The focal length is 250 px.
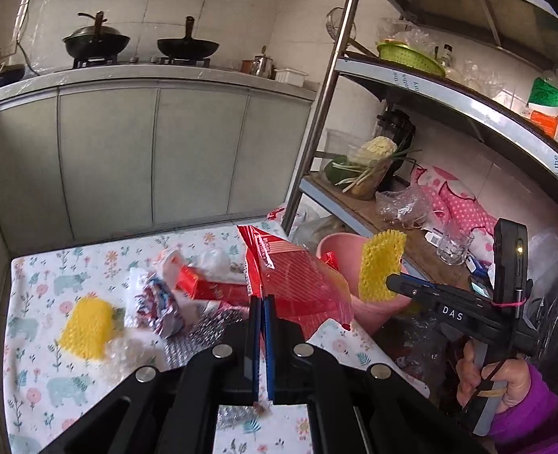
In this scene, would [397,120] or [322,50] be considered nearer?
[397,120]

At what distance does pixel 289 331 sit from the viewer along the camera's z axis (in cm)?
9.2

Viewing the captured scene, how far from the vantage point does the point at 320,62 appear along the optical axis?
1078mm

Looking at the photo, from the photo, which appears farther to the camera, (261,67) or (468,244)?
(261,67)

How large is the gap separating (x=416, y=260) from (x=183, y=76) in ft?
3.13

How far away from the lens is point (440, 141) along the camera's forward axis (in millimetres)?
717

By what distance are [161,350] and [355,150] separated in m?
0.62

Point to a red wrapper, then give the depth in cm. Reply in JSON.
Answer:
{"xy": [297, 285], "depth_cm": 14.2}

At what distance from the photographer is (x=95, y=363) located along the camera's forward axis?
0.19 metres

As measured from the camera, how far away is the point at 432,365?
1.826 ft

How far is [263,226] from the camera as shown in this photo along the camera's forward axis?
0.49m

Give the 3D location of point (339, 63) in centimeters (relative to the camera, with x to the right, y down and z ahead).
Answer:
(17.6, -45.8, 56.8)

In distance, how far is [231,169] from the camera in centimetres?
114.6

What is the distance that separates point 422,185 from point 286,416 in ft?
2.40

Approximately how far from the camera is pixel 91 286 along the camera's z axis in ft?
0.88

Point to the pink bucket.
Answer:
(335,245)

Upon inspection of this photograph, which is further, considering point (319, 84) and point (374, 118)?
point (319, 84)

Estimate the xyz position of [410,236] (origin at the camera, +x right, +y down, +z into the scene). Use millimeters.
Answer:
(343, 20, 577)

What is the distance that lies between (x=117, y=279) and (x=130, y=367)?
16.0 centimetres
